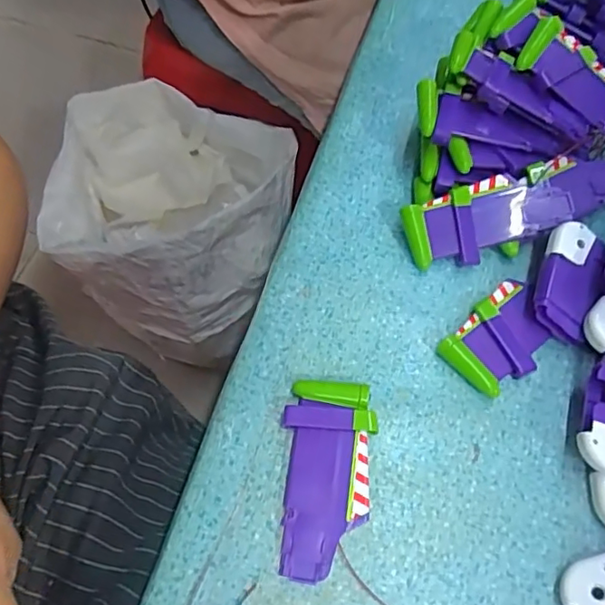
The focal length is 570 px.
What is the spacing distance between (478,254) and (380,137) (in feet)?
0.351

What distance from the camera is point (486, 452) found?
278 millimetres

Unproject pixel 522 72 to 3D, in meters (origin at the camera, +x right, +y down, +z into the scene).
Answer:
(0.126, -0.132, 0.326)

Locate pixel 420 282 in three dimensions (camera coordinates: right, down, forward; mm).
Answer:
(67, -12, 322)

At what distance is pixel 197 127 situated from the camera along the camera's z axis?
0.849 metres

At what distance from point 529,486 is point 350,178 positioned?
7.88 inches

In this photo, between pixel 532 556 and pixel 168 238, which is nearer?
pixel 532 556

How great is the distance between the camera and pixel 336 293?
0.316 m

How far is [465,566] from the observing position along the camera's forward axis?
0.834 feet

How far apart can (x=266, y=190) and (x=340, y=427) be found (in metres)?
0.498

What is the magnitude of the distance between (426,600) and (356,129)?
10.93 inches

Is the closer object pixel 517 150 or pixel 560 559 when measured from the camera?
pixel 560 559

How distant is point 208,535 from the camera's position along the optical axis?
0.848 ft

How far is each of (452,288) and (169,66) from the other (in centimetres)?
69.4

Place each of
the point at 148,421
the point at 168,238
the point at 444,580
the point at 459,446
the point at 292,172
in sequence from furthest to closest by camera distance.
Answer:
the point at 292,172 → the point at 168,238 → the point at 148,421 → the point at 459,446 → the point at 444,580

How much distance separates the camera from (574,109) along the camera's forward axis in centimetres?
32.6

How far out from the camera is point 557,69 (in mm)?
323

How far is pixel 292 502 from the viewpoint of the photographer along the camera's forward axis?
0.260 meters

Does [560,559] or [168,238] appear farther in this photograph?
[168,238]

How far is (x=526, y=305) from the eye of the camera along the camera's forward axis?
1.012 feet

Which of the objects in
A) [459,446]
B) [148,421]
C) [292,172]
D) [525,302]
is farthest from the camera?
[292,172]

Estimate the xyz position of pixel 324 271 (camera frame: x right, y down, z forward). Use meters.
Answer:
(0.013, -0.018, 0.323)
